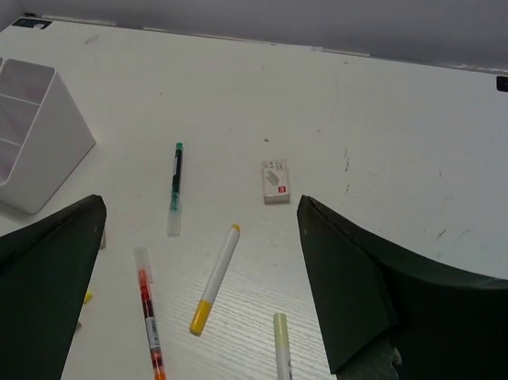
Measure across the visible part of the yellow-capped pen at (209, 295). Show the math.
Actual size ≈ 12.5 cm
Opposite edges: (193, 334), (238, 226)
Size in pixels = √((238 - 193)² + (334 - 226)²) = 117 px
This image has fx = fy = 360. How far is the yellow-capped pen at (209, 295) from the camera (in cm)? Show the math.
Distance from the camera = focal length · actual size / size in pixels = 360 · 12.5 / 117 = 38.5 cm
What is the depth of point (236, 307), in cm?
36.4
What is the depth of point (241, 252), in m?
0.401
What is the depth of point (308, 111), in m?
0.523
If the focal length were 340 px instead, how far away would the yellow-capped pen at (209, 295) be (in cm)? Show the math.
Distance from the camera = focal length · actual size / size in pixels = 340 · 12.5 / 117 = 36.3 cm
